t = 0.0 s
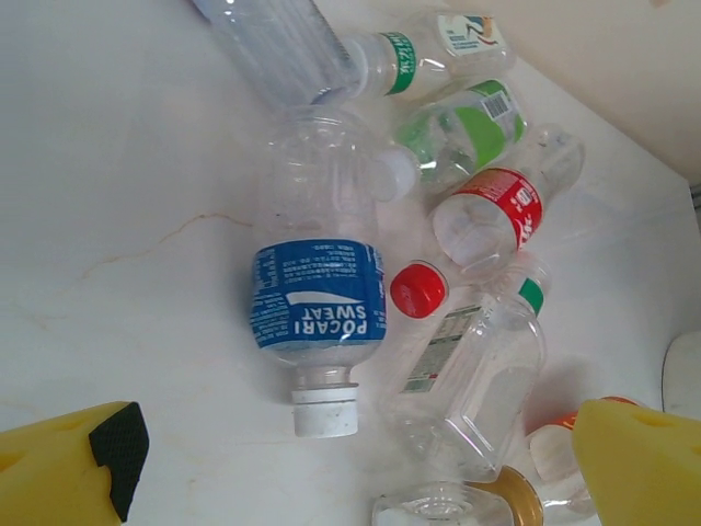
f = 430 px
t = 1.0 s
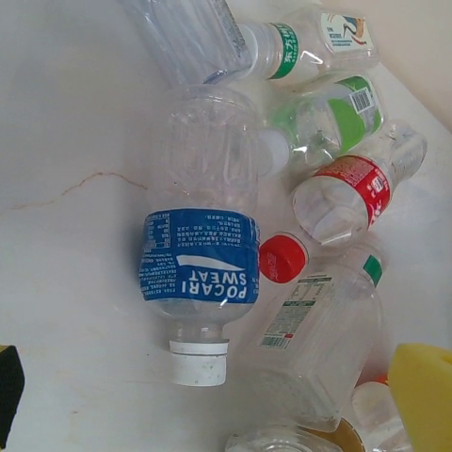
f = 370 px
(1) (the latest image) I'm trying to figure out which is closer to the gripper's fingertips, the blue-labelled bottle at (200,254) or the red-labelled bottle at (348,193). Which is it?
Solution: the blue-labelled bottle
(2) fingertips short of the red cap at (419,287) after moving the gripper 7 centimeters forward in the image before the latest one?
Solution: yes
